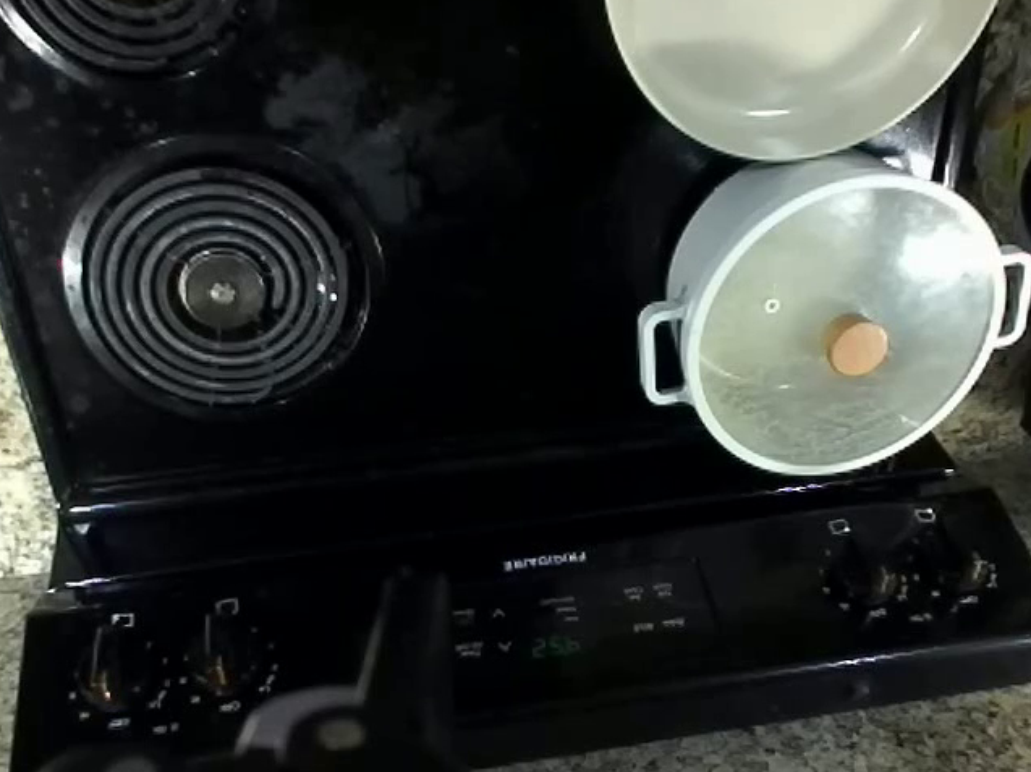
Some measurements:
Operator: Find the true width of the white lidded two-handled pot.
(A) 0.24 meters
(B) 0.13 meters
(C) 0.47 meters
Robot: A
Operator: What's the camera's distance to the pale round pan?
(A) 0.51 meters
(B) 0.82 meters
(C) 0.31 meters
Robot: B
